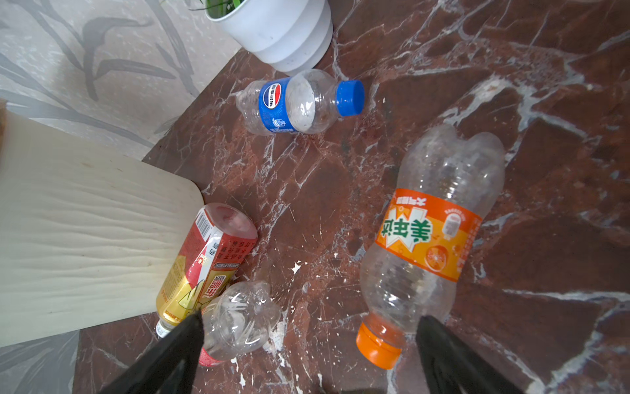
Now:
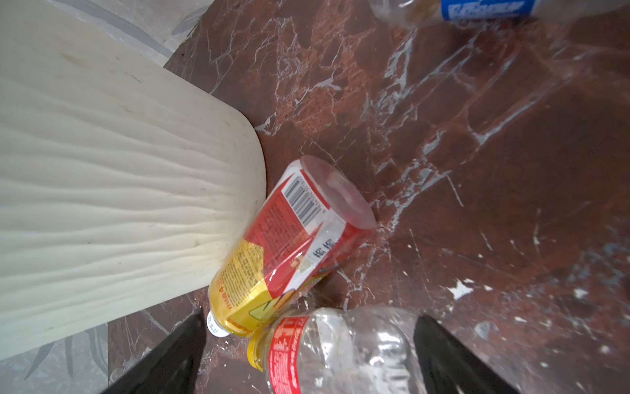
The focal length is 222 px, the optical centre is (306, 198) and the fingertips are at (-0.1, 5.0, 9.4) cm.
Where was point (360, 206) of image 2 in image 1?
[246, 228]
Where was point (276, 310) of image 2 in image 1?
[197, 300]
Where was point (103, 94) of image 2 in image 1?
[101, 180]
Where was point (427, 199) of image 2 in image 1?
[281, 220]
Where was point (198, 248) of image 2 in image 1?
[150, 267]
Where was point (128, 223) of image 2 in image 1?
[106, 246]
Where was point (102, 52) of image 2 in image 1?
[103, 159]
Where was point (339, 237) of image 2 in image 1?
[220, 241]
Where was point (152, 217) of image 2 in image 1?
[121, 243]
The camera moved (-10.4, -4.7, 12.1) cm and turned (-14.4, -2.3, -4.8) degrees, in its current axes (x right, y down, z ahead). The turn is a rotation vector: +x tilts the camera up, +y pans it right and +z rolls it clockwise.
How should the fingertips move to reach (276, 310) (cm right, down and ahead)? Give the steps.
Match in image 1: (197, 300)
Lens distortion: small
Corrected for the turn = (197, 300) rotated by (14.4, 2.3, 4.8) degrees = (210, 229)
Parallax in y = 229 − 310 = -81 px
Pixels from centre = 229 − 198 = 31 px
Depth = (focal length × move down − pixels from centre × move ahead) / parallax = (222 × (-4.7) − 31 × 12.1) / (-81) = (-1043.4 − 375.1) / (-81) = -1418.5 / (-81) = 17.5 cm
Right of the camera ≈ -2.4 cm
Down from the camera ≈ 8.3 cm
From the fingertips = (right, down, depth) − fingertips = (-2.4, 8.3, 17.5) − (-0.1, 5.0, 9.4) = (-2.3, 3.3, 8.1) cm
Between the fingers? no
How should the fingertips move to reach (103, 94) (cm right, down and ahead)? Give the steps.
Match in image 1: (101, 180)
Lens distortion: small, but non-square pixels can throw off triangulation
Depth ≈ 13.0 cm
Right of the camera ≈ -11.9 cm
Down from the camera ≈ -5.7 cm
From the fingertips = (right, down, depth) − fingertips = (-11.9, -5.7, 13.0) − (-0.1, 5.0, 9.4) = (-11.8, -10.7, 3.6) cm
Between the fingers? no
